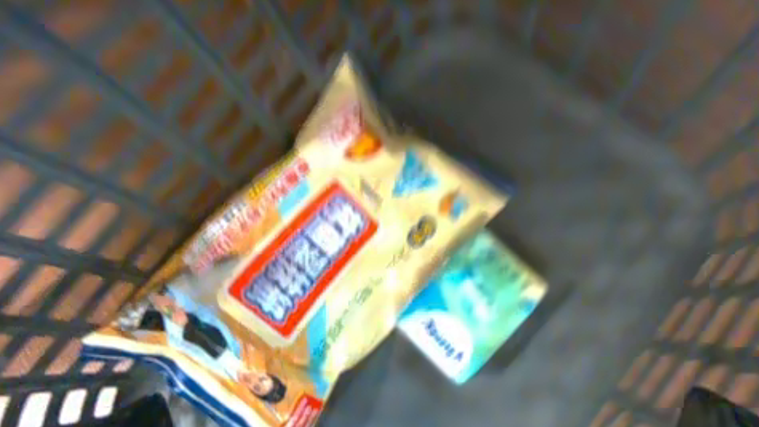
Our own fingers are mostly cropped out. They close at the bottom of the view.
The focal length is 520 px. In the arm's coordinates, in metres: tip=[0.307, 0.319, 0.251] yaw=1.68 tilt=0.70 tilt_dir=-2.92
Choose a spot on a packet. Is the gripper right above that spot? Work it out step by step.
Packet: pixel (270, 304)
Spot straight below the gripper: (459, 380)
Offset right in the image: about -0.101 m
Offset up in the image: about 0.039 m
Image right, in the arm's axes = (cos(yaw), sin(yaw)) = (cos(1.68), sin(1.68)) = (-0.109, 0.994)
Image up, in the arm's axes = (-sin(yaw), cos(yaw)) = (-0.994, -0.109)
Move = offset right * image right + offset up * image up = -0.101 * (-0.109, 0.994) + 0.039 * (-0.994, -0.109) = (-0.028, -0.105) m
New position = tip + move = (0.307, 0.319) + (-0.028, -0.105) = (0.279, 0.214) m
Length of the move = sqrt((-0.028)^2 + (-0.105)^2) = 0.109 m
Lined up (within 0.02 m)? 0.109 >= 0.02, so no
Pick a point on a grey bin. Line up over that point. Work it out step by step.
Grey bin: pixel (692, 88)
Spot straight below the gripper: (459, 380)
Offset right in the image: about 0.119 m
Offset up in the image: about 0.145 m
Image right, in the arm's axes = (cos(yaw), sin(yaw)) = (cos(1.68), sin(1.68)) = (-0.109, 0.994)
Image up, in the arm's axes = (-sin(yaw), cos(yaw)) = (-0.994, -0.109)
Move = offset right * image right + offset up * image up = 0.119 * (-0.109, 0.994) + 0.145 * (-0.994, -0.109) = (-0.157, 0.102) m
New position = tip + move = (0.307, 0.319) + (-0.157, 0.102) = (0.150, 0.421) m
Length of the move = sqrt((-0.157)^2 + 0.102^2) = 0.187 m
Lined up before the move (within 0.02 m)? 0.187 >= 0.02, so no
